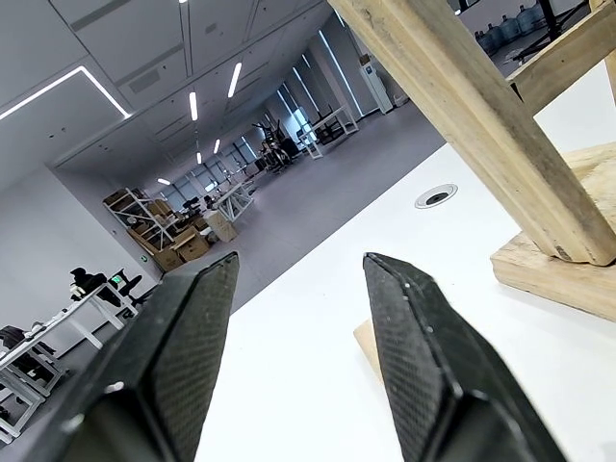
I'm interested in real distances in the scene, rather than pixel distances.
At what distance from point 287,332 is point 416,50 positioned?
0.999 feet

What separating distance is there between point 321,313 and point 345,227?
215 millimetres

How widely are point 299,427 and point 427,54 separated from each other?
0.264 metres

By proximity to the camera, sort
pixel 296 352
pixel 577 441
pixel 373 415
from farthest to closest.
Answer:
pixel 296 352, pixel 373 415, pixel 577 441

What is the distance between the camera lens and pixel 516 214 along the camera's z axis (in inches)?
7.38

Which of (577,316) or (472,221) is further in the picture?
(472,221)

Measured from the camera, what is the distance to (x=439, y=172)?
489 millimetres

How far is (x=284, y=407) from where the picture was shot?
26.2 centimetres

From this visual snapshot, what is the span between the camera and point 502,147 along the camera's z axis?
15.4 centimetres

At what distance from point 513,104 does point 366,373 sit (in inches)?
8.25

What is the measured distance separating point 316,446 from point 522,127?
0.789 feet

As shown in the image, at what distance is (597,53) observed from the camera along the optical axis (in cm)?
16.3

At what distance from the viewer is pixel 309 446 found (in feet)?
0.714

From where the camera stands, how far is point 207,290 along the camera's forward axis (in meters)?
0.075

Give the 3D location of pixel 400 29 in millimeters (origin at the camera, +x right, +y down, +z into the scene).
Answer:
(44, -103, 139)

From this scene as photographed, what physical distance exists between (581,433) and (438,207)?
0.302 metres

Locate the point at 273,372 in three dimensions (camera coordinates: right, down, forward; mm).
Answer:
(-36, 134, 308)

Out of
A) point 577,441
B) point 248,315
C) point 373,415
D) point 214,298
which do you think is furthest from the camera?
point 248,315

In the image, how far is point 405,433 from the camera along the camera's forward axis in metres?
0.067

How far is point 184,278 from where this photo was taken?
0.072 metres

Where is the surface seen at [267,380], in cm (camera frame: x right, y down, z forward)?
(-4.3, 14.1, 30.5)

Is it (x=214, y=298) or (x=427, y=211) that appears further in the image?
(x=427, y=211)
